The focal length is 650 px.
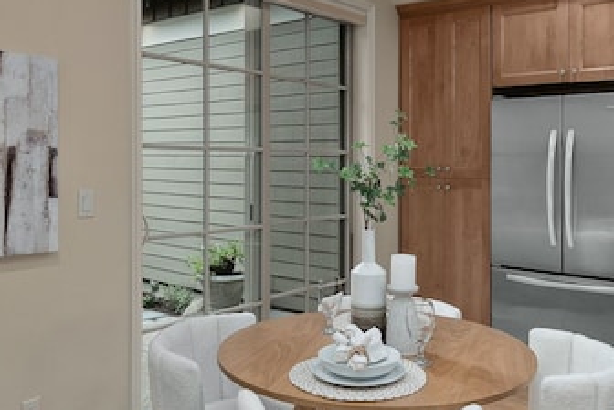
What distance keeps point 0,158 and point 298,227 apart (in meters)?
1.89

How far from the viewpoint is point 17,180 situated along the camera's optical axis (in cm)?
249

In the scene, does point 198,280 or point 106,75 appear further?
point 198,280

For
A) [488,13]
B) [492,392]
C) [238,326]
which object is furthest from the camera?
[488,13]

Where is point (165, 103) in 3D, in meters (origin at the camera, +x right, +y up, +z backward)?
(-0.70, 0.50, -3.22)

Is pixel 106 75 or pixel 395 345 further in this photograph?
pixel 106 75

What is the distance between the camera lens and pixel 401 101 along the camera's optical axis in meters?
4.50

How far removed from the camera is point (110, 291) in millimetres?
2857

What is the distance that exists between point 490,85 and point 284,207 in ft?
5.03

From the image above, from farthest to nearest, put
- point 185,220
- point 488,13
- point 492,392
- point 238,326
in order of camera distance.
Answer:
point 488,13
point 185,220
point 238,326
point 492,392

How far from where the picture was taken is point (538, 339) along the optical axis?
7.28ft

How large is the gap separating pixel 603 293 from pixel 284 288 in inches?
71.7

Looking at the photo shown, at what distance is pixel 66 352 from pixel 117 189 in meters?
0.70

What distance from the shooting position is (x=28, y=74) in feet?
8.20

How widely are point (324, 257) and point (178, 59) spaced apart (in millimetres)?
1602

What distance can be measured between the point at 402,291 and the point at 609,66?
2.38 metres

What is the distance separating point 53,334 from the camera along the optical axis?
2.66 m

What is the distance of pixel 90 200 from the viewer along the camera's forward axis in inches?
108

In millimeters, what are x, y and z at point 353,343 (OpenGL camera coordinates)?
(132, -384, -1828)

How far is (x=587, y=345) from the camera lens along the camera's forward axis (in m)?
2.07

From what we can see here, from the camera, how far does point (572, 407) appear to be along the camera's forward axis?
1.69m

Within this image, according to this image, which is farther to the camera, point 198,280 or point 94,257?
point 198,280

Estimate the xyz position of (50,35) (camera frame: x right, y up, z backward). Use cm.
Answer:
(-101, 67, -258)
